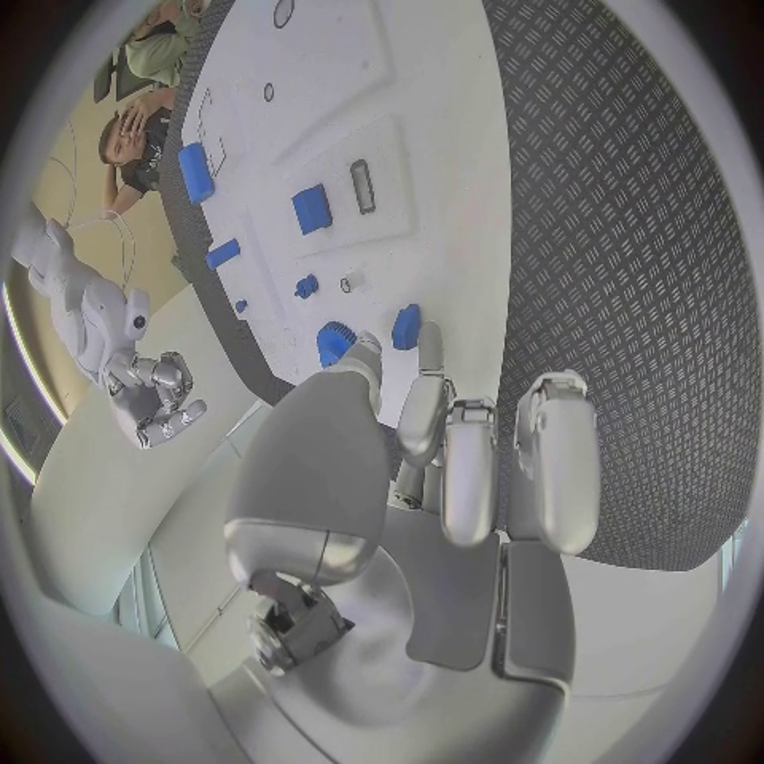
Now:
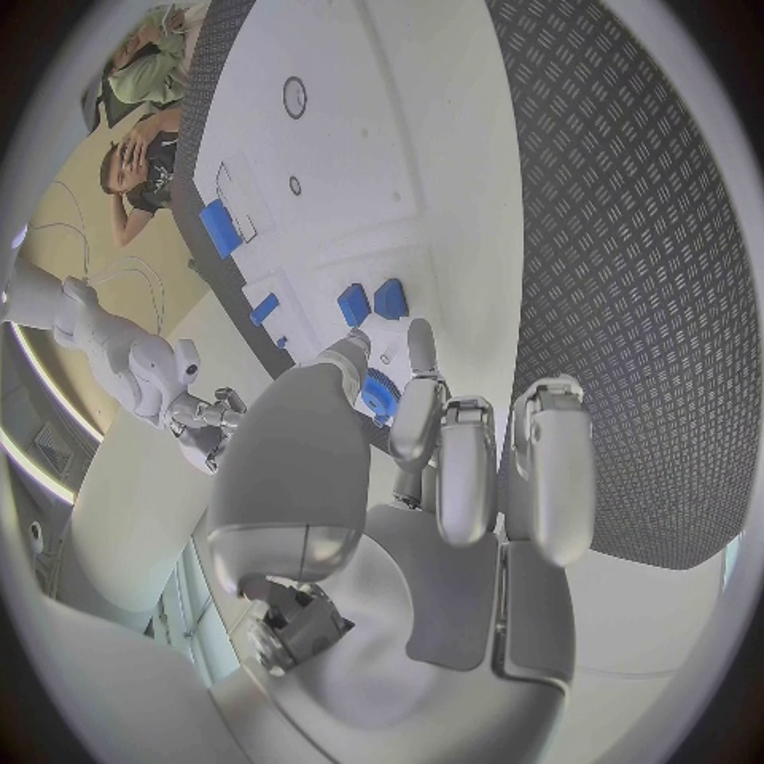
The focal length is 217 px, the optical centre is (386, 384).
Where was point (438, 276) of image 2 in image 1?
[410, 149]
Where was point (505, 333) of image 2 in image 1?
[494, 214]
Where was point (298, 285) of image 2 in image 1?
[260, 221]
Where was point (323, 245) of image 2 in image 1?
[288, 152]
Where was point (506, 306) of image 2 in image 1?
[494, 173]
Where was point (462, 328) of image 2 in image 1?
[439, 218]
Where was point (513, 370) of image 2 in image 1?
[507, 273]
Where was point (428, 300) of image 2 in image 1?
[398, 182]
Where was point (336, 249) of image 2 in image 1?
[300, 150]
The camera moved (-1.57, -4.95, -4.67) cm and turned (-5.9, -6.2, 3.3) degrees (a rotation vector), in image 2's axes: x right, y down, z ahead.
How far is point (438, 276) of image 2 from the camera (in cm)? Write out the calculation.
Match in image 1: (410, 149)
Lens distortion: too large to triangulate
Depth ≈ 11.7 cm
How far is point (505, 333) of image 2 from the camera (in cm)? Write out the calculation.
Match in image 1: (494, 214)
Lens distortion: too large to triangulate
Depth ≈ 11.5 cm
